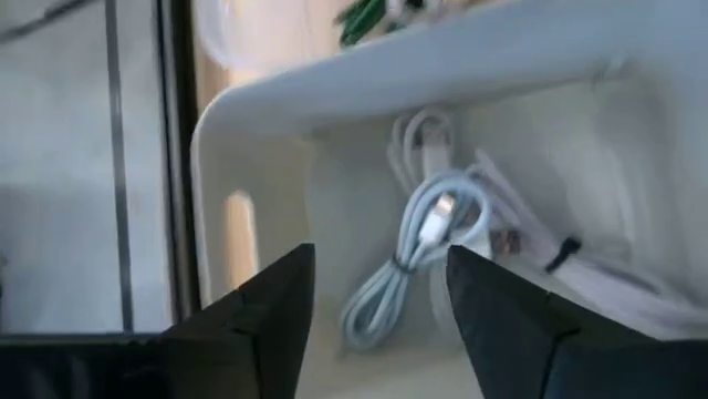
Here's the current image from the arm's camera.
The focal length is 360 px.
Tell me the horizontal and vertical moves to align the end effector with the white bin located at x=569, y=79. 0.085 m to the right, 0.053 m up.
how far ahead of the gripper tips is the white bin along its axis Approx. 0.072 m.
